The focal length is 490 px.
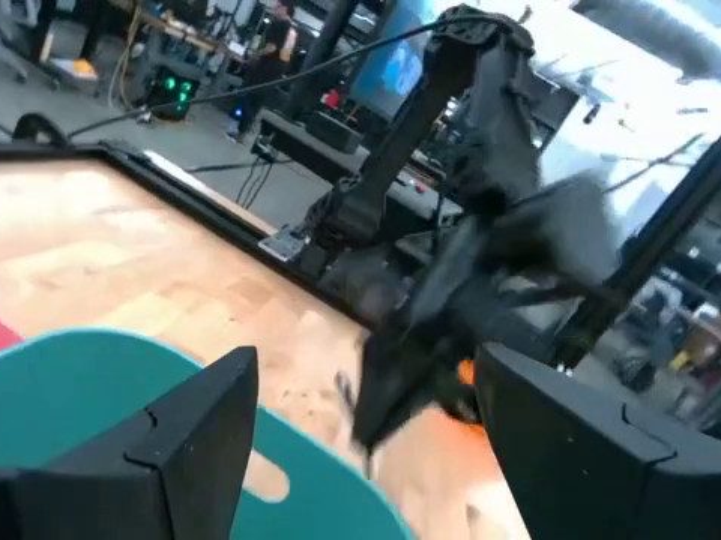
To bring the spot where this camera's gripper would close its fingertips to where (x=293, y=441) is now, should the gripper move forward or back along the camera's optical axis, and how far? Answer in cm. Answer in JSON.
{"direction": "forward", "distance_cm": 13.3}

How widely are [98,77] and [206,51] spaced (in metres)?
1.15

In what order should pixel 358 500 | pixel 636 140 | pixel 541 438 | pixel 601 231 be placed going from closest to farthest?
1. pixel 541 438
2. pixel 358 500
3. pixel 601 231
4. pixel 636 140

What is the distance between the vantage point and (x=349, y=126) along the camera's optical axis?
45.67 inches

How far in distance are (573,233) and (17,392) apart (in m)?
0.32

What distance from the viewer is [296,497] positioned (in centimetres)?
25.1

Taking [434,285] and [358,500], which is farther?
[434,285]

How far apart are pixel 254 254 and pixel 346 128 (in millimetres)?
555

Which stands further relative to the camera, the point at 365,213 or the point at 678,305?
the point at 678,305

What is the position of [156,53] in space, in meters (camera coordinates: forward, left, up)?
(4.510, 1.955, 2.087)

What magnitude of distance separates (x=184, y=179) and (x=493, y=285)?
2.040 ft

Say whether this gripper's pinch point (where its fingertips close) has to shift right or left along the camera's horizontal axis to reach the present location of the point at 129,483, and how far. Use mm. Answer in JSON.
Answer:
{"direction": "left", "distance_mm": 25}

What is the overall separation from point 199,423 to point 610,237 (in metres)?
0.34

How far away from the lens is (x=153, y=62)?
4511 mm

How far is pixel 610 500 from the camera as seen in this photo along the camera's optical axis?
6.6 centimetres

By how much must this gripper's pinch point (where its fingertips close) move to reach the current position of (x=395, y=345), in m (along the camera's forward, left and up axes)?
(0.233, -0.024, -0.033)

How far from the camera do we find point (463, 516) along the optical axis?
45.7 cm

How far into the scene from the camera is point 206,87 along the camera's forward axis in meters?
5.10

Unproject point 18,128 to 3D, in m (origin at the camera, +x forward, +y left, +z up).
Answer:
(0.633, 0.475, 0.198)

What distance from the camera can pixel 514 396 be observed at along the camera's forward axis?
9.0 cm

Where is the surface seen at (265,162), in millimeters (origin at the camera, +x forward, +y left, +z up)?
(1228, 245, 274)

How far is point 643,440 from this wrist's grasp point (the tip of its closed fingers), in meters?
0.06

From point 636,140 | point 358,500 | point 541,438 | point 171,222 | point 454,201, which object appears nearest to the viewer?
point 541,438

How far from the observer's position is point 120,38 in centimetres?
429.9

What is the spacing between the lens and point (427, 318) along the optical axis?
351 mm

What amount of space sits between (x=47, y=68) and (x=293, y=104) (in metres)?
3.71

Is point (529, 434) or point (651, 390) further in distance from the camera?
point (651, 390)
